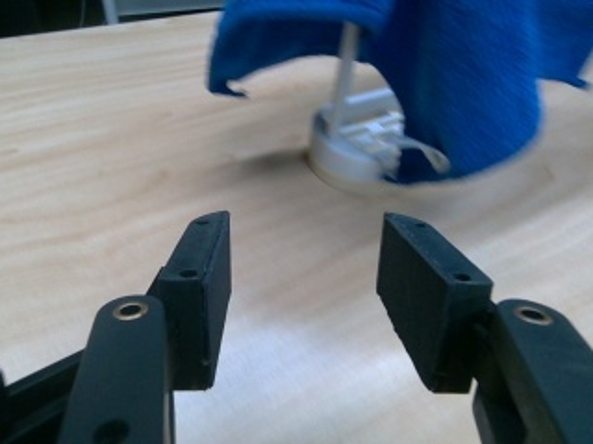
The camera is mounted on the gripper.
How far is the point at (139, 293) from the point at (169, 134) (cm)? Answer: 12.3 centimeters
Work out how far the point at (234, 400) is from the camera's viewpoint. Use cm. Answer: 14.9 centimeters
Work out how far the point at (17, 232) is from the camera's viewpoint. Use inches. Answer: 7.3 inches
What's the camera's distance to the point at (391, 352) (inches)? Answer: 6.7 inches
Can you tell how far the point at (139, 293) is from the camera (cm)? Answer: 17.3 centimeters
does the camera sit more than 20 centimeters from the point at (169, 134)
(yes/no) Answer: Yes
